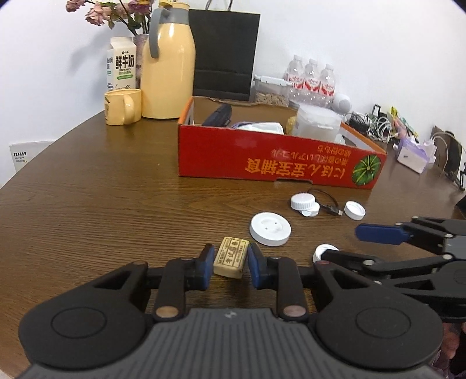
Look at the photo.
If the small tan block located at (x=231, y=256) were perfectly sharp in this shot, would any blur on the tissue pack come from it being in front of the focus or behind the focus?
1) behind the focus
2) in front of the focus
1) behind the focus
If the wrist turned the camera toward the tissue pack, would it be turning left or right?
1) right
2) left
1) right
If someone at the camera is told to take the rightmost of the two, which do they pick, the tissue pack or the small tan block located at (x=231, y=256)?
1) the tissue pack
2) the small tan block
1) the tissue pack
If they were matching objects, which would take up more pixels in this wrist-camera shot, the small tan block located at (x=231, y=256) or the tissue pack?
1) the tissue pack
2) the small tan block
2) the small tan block
